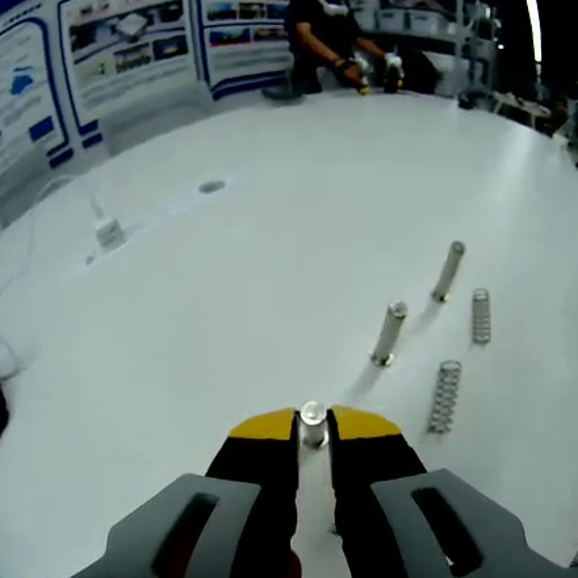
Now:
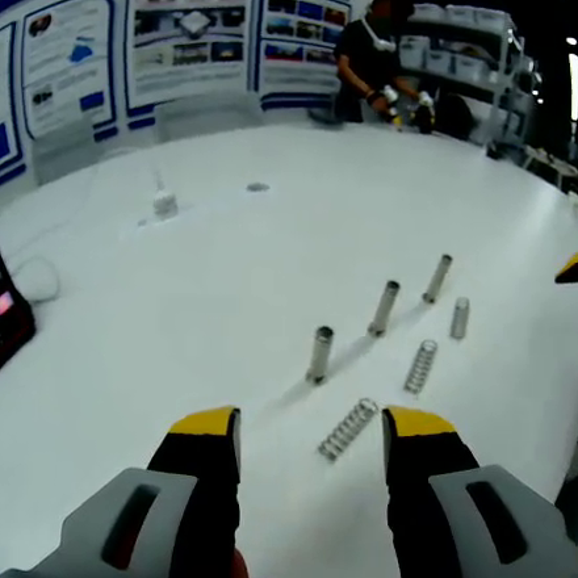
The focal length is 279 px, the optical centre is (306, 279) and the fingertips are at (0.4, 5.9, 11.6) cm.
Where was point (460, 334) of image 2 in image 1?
[484, 337]
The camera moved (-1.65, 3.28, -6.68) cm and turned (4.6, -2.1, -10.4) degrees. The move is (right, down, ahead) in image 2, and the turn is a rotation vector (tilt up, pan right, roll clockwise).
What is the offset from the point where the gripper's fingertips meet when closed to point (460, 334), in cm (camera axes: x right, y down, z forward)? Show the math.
In image 1: (484, 337)
Lens distortion: too large to triangulate
Estimated depth ≈ 24.4 cm
Right of the camera ≈ 15.3 cm
Down from the camera ≈ 5.4 cm
From the fingertips = (right, down, depth) − fingertips = (15.3, 5.4, 24.4) − (0.4, 5.9, 11.6) = (14.9, -0.5, 12.8) cm
Would the fingertips close on that exact spot? no
